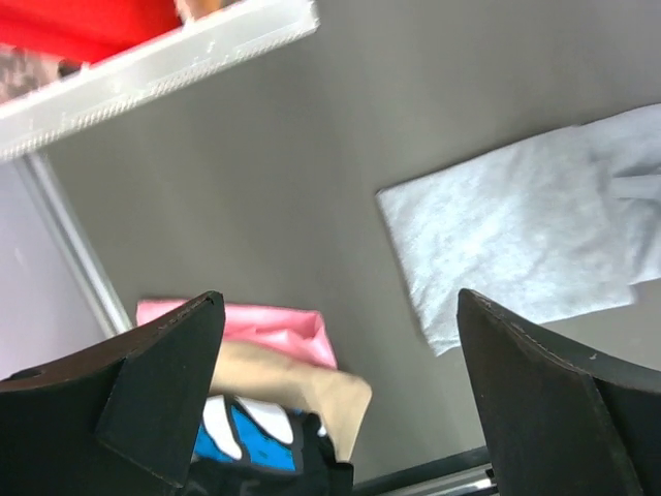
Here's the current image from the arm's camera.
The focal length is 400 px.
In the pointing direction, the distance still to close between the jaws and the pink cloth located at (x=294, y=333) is 0.107 m.
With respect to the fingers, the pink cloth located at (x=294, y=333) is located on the left.
